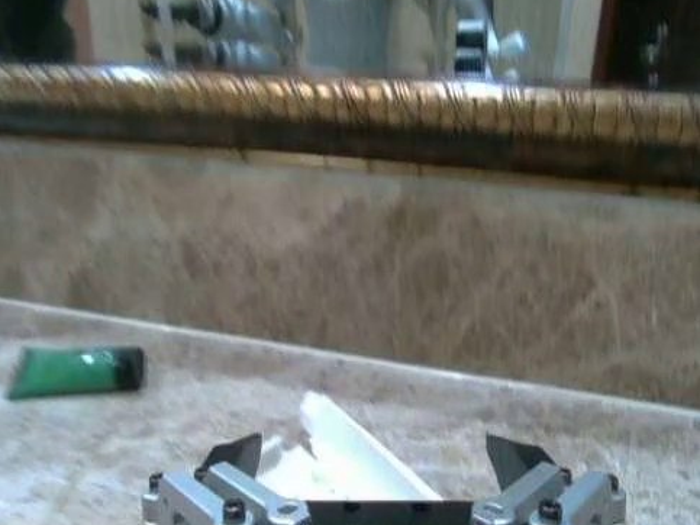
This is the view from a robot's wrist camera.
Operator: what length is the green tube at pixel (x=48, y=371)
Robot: approximately 101 mm
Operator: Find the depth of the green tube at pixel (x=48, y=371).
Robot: approximately 368 mm
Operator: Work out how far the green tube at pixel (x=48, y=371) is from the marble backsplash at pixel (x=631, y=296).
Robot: approximately 451 mm
